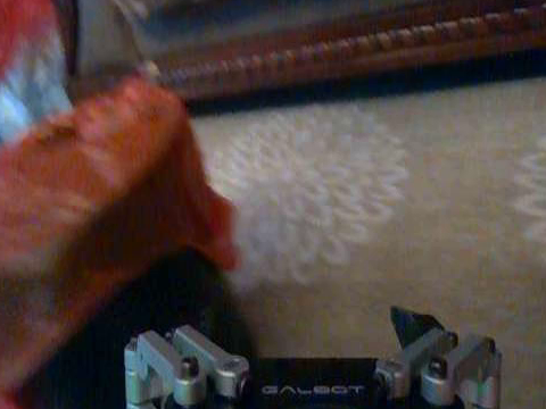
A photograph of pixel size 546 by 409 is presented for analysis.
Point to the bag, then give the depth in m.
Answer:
(61, 199), 0.265 m

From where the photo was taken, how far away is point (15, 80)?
3.372 ft

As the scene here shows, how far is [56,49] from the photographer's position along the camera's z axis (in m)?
1.067

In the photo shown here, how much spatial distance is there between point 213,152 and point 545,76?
69.9cm

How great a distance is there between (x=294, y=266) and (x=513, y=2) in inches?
19.38

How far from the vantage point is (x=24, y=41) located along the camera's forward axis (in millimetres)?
1049

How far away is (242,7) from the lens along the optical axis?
2.523 feet

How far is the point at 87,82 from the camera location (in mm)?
993

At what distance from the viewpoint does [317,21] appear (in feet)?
2.409

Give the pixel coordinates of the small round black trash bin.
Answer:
(130, 335)

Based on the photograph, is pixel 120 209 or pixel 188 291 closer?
pixel 120 209

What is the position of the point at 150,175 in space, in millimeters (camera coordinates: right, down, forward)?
(-93, -17, 283)

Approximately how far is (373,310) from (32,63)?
1.063 meters

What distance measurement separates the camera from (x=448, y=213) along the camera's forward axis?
544 millimetres

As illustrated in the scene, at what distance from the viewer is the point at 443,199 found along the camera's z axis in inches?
22.20

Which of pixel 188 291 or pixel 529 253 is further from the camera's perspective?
pixel 529 253

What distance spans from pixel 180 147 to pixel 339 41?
1.680 feet

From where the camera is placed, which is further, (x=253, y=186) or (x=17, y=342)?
(x=253, y=186)

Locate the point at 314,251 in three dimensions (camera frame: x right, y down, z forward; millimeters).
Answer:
(64, 54, 573)
